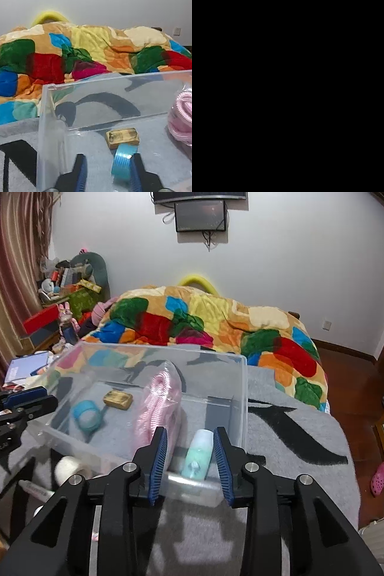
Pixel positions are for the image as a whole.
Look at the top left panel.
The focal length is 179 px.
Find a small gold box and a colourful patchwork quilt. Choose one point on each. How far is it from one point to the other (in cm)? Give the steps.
Small gold box: at (122, 138), depth ≈ 22.4 cm
Colourful patchwork quilt: at (63, 63), depth ≈ 62.3 cm
Gap across the image ≈ 28.7 cm
Depth gap = 62.3 - 22.4 = 39.9 cm
Distance = √(gap across the image² + depth gap²) = √(28.7² + 39.9²) = 49.1 cm
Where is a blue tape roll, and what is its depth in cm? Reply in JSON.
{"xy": [120, 164], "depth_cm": 16.3}
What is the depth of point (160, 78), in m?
0.233
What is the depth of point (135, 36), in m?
0.745
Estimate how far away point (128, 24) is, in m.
1.580
